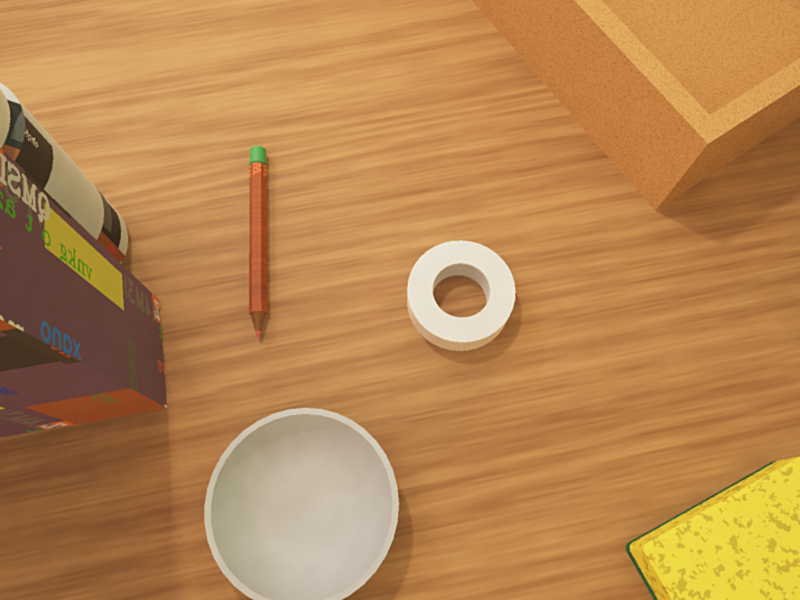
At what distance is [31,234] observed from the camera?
0.818 feet

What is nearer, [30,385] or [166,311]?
[30,385]

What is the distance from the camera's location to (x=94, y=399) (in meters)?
0.33

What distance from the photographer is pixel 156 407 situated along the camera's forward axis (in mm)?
367

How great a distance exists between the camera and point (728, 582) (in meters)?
0.32

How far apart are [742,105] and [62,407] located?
14.65 inches

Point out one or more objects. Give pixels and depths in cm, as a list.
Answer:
- pencil (258, 236): 39.6 cm

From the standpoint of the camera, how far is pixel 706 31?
0.45 metres

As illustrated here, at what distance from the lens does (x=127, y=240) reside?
39.9 cm

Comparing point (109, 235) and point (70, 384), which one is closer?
point (70, 384)

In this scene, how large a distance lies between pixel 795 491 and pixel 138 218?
15.15 inches

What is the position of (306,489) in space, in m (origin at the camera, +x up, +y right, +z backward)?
(-0.099, -0.049, -0.355)

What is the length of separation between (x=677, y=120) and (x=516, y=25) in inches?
5.30

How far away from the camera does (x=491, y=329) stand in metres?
0.37

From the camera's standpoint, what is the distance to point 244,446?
1.128 ft

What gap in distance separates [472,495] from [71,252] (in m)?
0.23

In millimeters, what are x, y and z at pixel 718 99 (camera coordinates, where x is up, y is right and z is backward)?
(127, 202, -433)

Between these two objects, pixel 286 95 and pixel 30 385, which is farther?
pixel 286 95
